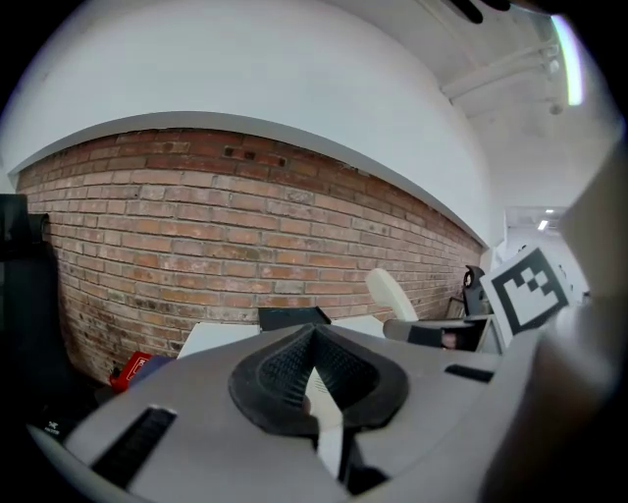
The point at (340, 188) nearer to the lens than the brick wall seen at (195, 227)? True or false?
False.
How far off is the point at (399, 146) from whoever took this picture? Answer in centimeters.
52.7 centimeters from the camera.
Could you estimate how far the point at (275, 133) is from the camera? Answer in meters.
I'd estimate 0.398 meters.
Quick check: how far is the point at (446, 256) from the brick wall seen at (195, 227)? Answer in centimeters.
roughly 166.4 centimeters
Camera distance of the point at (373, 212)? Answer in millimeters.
673 millimeters from the camera.
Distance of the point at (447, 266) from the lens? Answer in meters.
1.056 meters or so.
